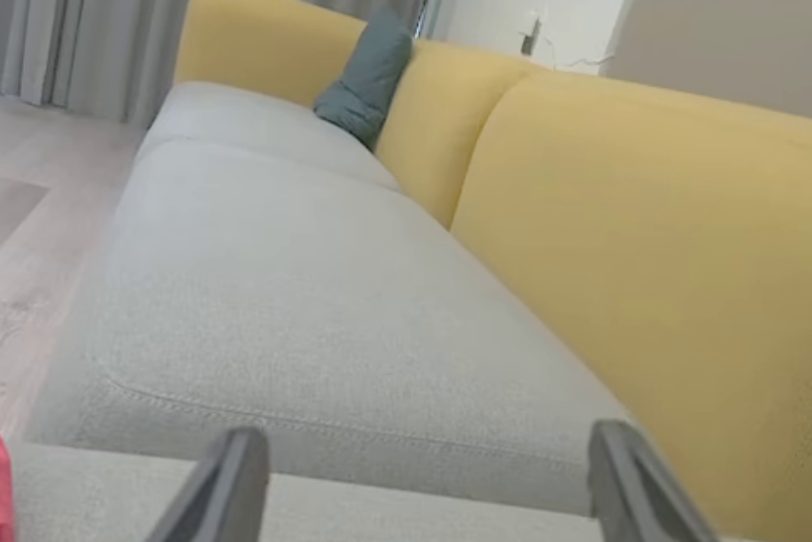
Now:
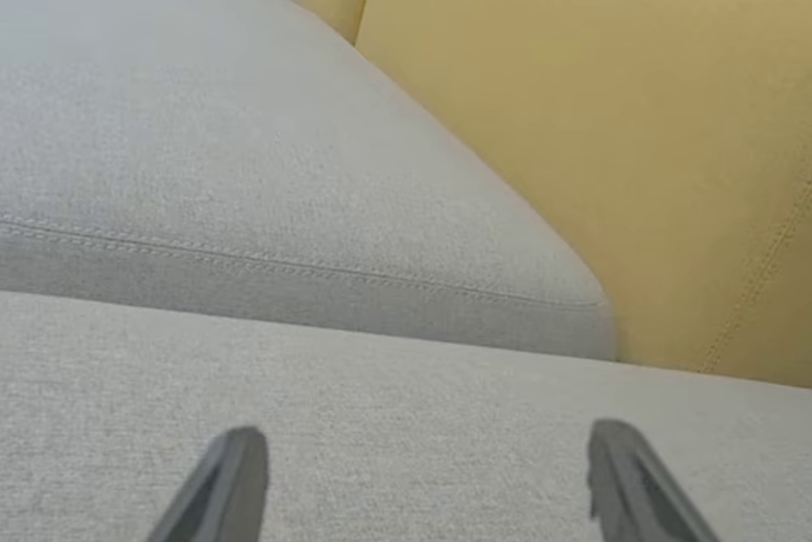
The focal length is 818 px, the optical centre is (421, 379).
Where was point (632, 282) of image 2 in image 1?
[692, 452]
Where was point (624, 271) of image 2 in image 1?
[684, 441]
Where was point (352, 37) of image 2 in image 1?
[448, 223]
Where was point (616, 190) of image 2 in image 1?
[677, 370]
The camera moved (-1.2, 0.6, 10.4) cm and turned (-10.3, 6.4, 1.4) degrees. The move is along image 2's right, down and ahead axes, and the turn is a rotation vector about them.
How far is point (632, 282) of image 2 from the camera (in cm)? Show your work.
Match in image 1: (692, 452)
Lens distortion: small
Corrected for the turn = (692, 452) rotated by (10.3, -6.4, -1.4) degrees = (594, 299)
Parallax in x = 594 − 632 = -38 px
Pixels from centre = 594 − 421 = 173 px
Depth = (focal length × move right − pixels from centre × move ahead) ÷ parallax = (818 × (-1.2) − 173 × 10.4) ÷ (-38) = (-981.6 − 1799.2) ÷ (-38) = -2780.8 ÷ (-38) = 73.2 cm
